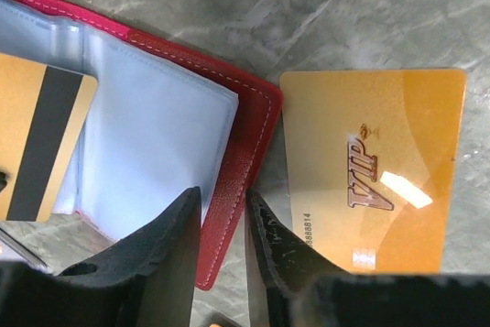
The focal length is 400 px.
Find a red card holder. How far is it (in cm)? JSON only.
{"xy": [260, 95], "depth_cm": 13.2}
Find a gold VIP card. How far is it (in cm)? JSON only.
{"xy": [370, 120], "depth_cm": 12.5}
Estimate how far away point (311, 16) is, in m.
0.116
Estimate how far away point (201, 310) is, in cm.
20.8
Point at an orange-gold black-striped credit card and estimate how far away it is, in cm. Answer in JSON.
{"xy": [1, 103], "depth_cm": 14.2}
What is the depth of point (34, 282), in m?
0.035
